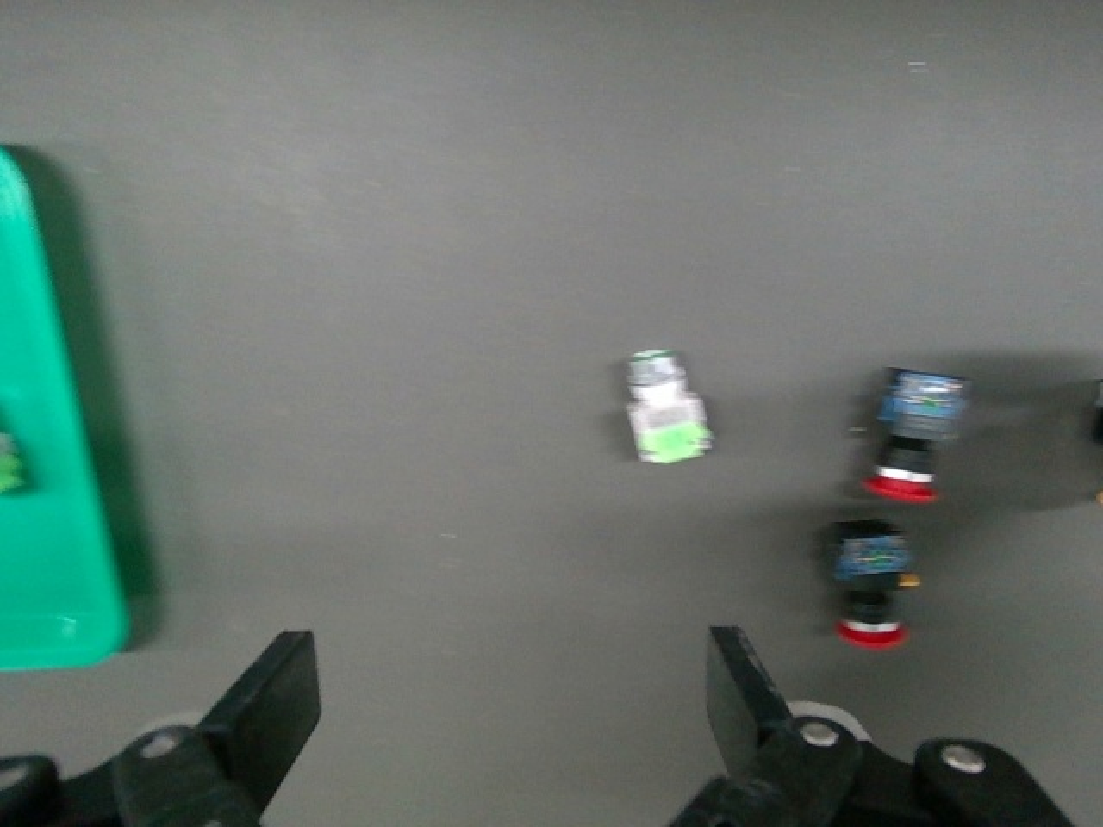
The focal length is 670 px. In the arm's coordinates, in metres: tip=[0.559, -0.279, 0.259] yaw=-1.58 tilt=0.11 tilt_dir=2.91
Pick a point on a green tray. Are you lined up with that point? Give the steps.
Green tray: at (62, 610)
Spot straight below the gripper: (551, 435)
Offset right in the image ≈ -0.340 m
Offset up in the image ≈ -0.118 m
Image right, in the arm's axes = (cos(yaw), sin(yaw)) = (cos(-1.58), sin(-1.58)) = (-0.009, -1.000)
Image up, in the arm's axes = (-sin(yaw), cos(yaw)) = (1.000, -0.009)
Move = offset right * image right + offset up * image up = -0.340 * (-0.009, -1.000) + (-0.118) * (1.000, -0.009) = (-0.115, 0.341) m
New position = tip + move = (0.559, -0.279) + (-0.115, 0.341) = (0.444, 0.062) m
Length of the move = sqrt((-0.115)^2 + 0.341^2) = 0.360 m
Lined up (within 0.02 m)? 0.360 >= 0.02, so no
